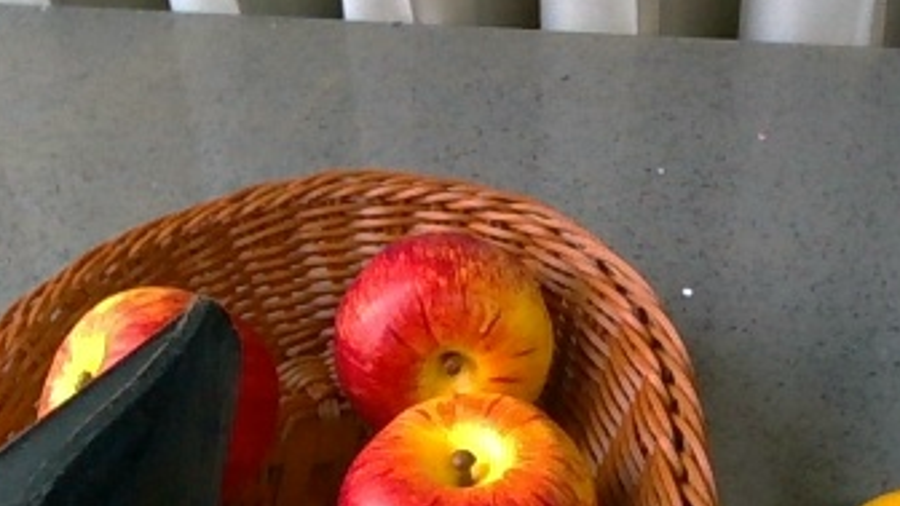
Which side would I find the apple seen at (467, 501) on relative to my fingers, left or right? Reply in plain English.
I'd say left.
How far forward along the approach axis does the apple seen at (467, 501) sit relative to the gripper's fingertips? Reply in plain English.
About 11.0 centimeters.
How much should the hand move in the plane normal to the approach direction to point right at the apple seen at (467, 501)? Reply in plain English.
Go 3.3 centimeters to the left and 15.3 centimeters down.
